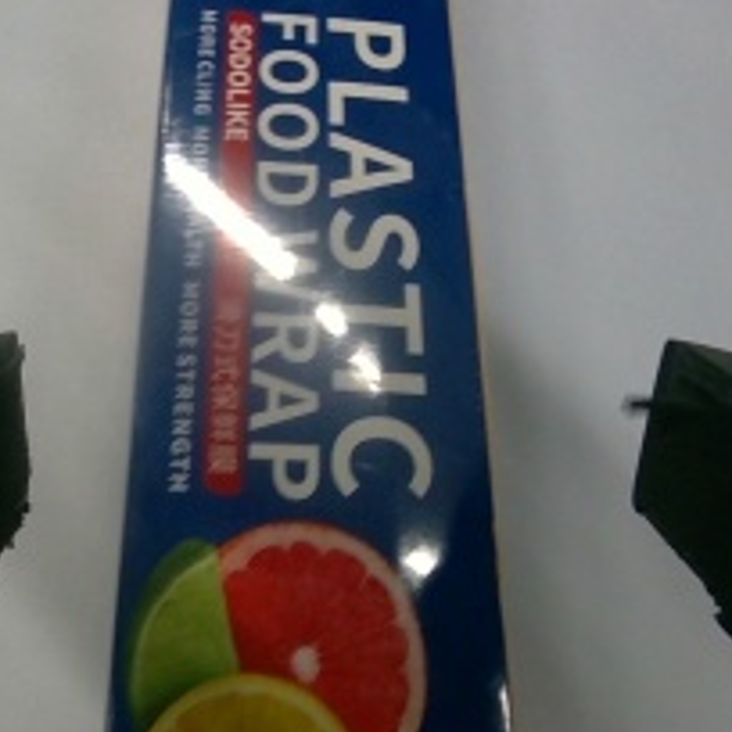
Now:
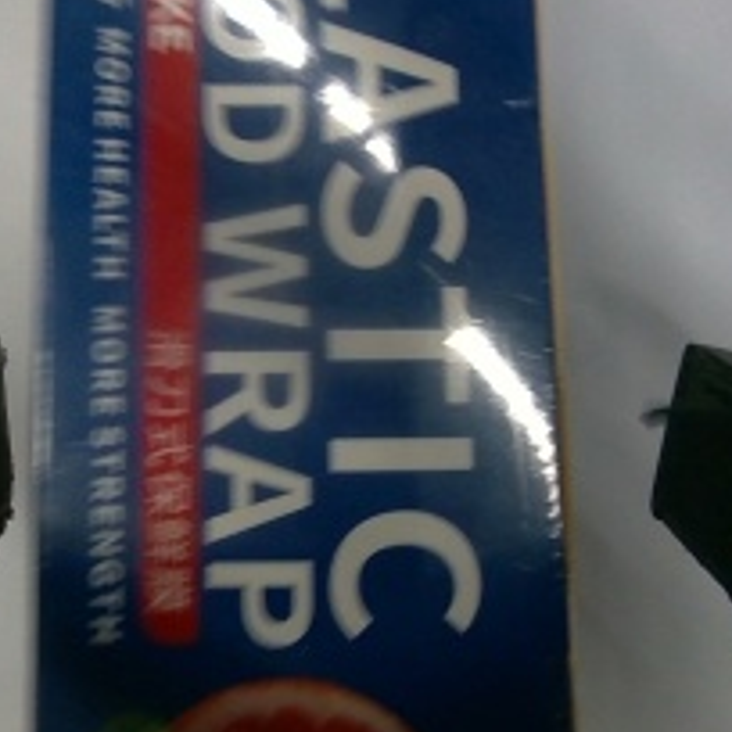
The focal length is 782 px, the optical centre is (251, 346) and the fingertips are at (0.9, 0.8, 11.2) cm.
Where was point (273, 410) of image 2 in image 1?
[295, 350]
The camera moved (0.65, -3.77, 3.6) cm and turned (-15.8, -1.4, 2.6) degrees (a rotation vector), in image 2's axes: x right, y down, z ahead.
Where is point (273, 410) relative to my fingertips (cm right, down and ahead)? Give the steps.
Match in image 1: (295, 350)
Lens distortion: small
Corrected for the turn = (295, 350) rotated by (15.8, 1.4, -2.6) degrees = (311, 126)
Shift in y = 126 − 410 = -284 px
Pixels from centre = 126 − 346 = -220 px
Depth = (focal length × move down − pixels from centre × move ahead) / shift = (782 × (-3.77) − (-220) × 3.6) / (-284) = (-2948.14 − (-792)) / (-284) = -2156.14 / (-284) = 7.6 cm
Right of the camera = (x − centre x) × depth / focal length = (273 − 251) × 7.6 / 782 = 0.2 cm
Down from the camera = (y − centre y) × depth / focal length = (410 − 346) × 7.6 / 782 = 0.6 cm
Offset = (right, down, depth) − fingertips = (0.2, 0.6, 7.6) − (0.9, 0.8, 11.2) = (-0.7, -0.2, -3.6) cm
Is that point where the fingertips would close? maybe
